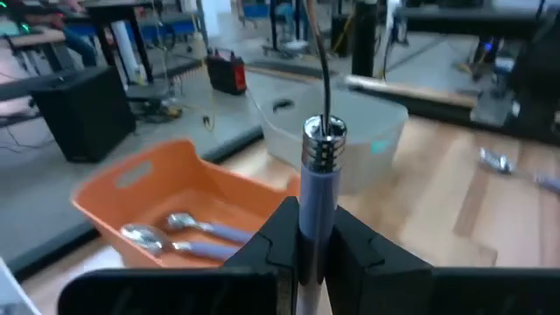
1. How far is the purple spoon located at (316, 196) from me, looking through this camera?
about 2.8 inches
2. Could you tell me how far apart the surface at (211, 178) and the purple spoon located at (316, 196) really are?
about 11.8 inches
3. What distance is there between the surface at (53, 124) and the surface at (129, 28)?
about 66.9 inches
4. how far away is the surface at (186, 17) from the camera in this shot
about 148.3 inches
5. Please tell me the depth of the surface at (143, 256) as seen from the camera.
about 8.3 inches
